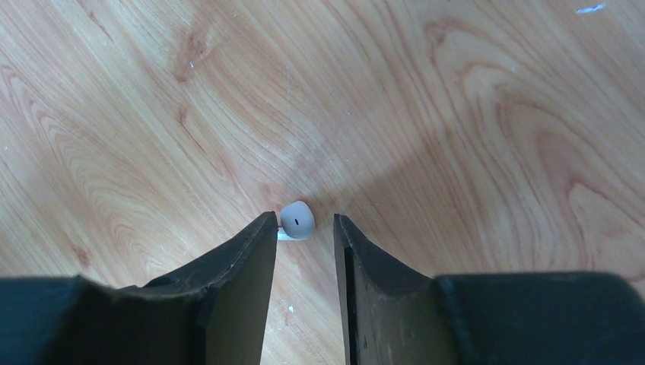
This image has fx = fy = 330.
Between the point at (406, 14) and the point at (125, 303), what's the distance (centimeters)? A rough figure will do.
13 cm

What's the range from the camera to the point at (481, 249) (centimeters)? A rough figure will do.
13 cm

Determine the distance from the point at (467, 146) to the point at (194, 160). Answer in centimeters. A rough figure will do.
13 cm

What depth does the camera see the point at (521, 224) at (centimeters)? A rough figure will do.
13 cm

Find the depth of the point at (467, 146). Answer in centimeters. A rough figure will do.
13 cm

